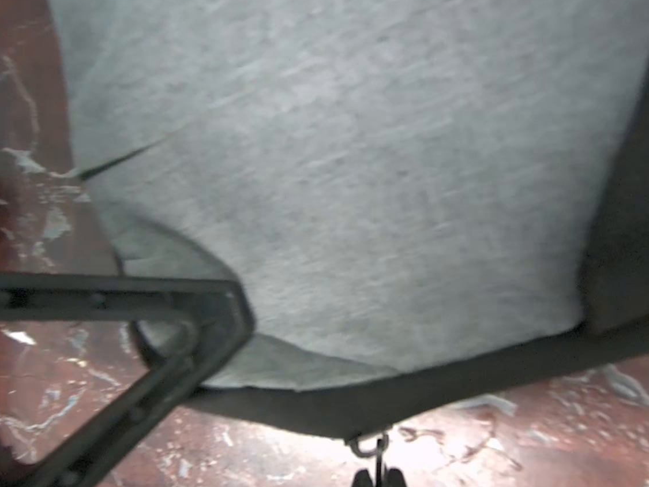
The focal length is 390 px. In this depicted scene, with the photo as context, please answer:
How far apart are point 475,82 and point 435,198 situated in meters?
0.024

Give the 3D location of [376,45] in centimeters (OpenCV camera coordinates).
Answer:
(1.2, -4.1, 8.8)

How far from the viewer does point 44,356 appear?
0.578 feet

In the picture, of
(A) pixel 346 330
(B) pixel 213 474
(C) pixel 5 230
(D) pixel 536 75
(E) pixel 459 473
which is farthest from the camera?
(C) pixel 5 230

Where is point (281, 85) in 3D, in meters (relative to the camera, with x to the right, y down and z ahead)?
(-0.009, -0.034, 0.095)

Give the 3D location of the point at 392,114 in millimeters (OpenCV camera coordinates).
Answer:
(16, -27, 88)

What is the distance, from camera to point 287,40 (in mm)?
94

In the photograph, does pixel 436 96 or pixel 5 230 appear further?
pixel 5 230

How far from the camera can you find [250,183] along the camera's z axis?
0.328 ft

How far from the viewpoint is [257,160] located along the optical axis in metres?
0.099

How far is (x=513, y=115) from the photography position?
7.9cm

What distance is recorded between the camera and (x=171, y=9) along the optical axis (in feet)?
0.338

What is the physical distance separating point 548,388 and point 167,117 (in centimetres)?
12.8

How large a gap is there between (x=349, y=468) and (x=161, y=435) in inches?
3.04

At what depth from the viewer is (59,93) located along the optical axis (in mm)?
164

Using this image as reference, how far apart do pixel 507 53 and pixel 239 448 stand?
146 millimetres

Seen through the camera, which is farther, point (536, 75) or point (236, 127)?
point (236, 127)

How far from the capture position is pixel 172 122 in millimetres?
105

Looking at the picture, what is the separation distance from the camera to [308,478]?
13.9cm

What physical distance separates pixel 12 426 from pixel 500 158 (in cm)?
22.2

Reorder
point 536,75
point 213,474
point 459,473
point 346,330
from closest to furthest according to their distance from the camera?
point 536,75 < point 346,330 < point 459,473 < point 213,474

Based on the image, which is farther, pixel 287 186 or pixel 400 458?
pixel 400 458

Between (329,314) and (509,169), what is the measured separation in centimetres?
5.4
